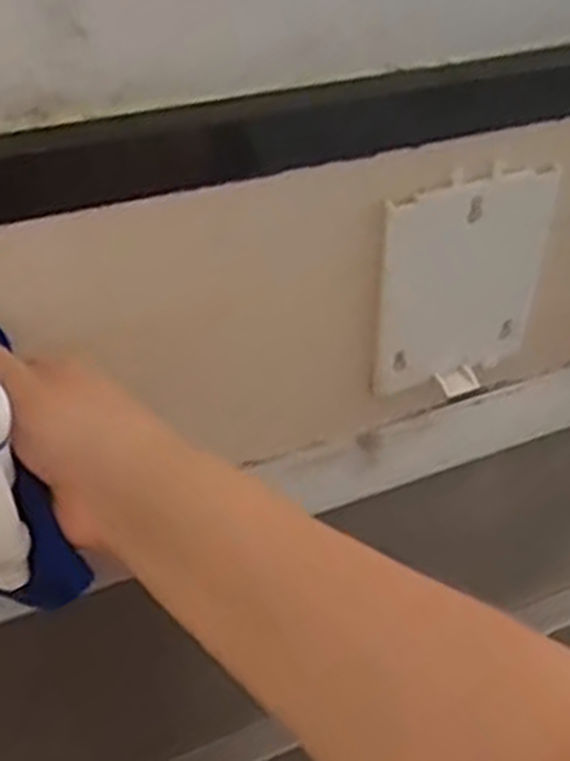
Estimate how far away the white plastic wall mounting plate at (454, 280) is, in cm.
60.2
